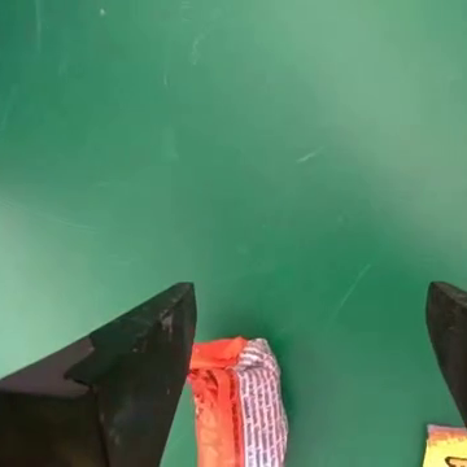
Determine if the orange-red candy seen at (232, 402) is positioned left of the end effector. Reply YES or NO.
YES.
Determine if the yellow candy seen at (454, 446) is positioned left of the end effector. Reply YES or NO.
NO.
wrist camera vertical offset from the tool axis to the orange-red candy seen at (232, 402)
Round it. Write numbers in words.
Down: four centimetres.
From the gripper's perspective, how far above or below its aim is the yellow candy seen at (454, 446)? Round it. Write numbers in words.
Down: six centimetres.
